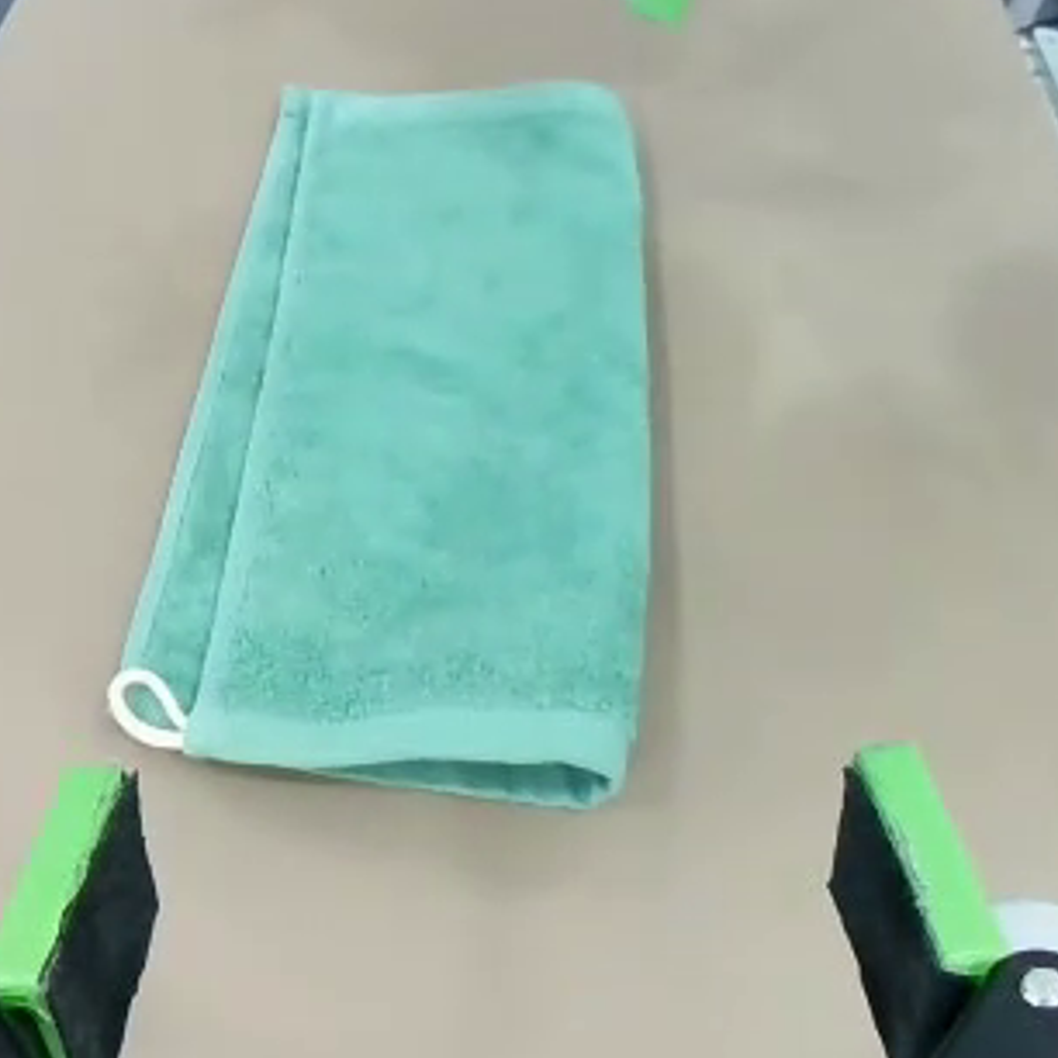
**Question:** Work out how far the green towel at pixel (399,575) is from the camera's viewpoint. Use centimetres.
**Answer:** 44.5 cm.

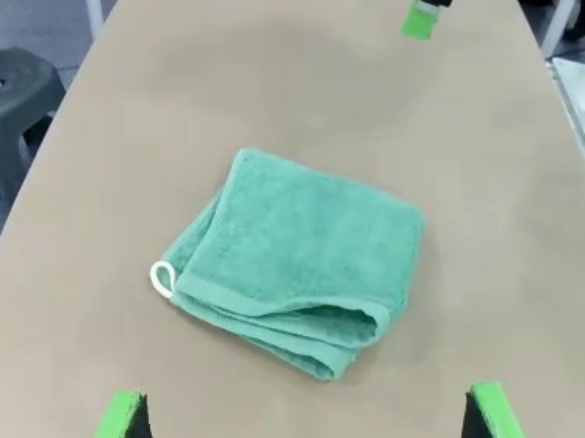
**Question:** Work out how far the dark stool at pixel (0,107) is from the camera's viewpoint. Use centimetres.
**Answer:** 123.1 cm.

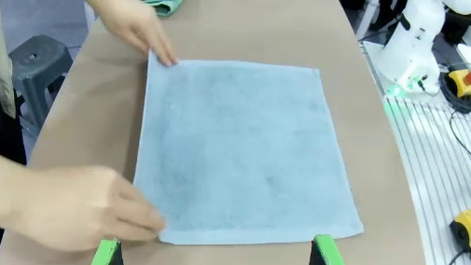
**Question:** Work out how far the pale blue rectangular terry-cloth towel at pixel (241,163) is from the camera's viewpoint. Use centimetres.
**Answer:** 48.3 cm.

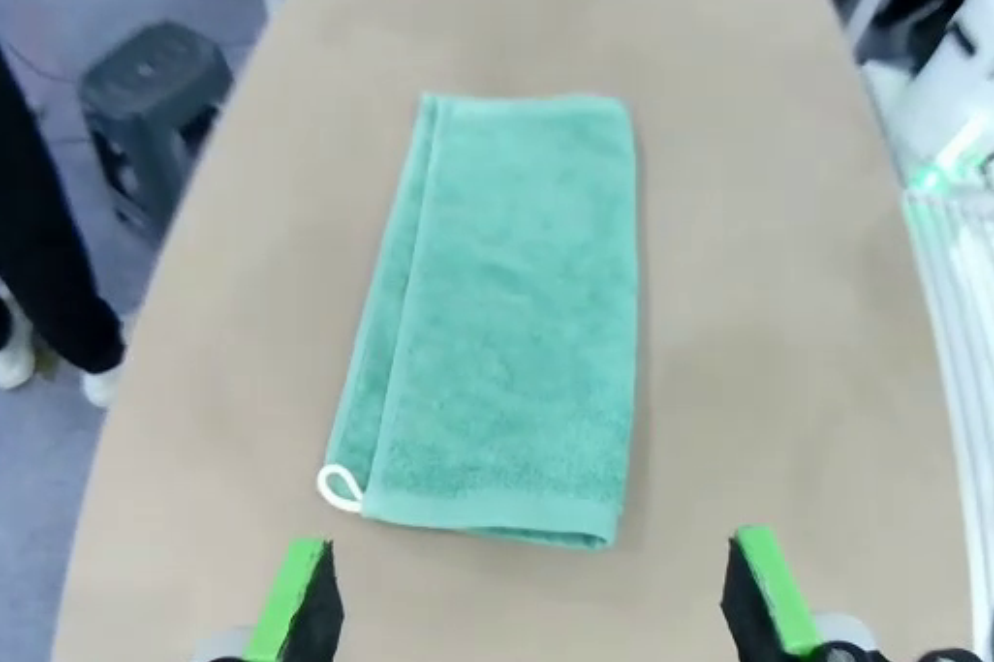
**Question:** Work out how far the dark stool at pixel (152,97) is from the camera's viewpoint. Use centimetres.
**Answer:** 114.6 cm.

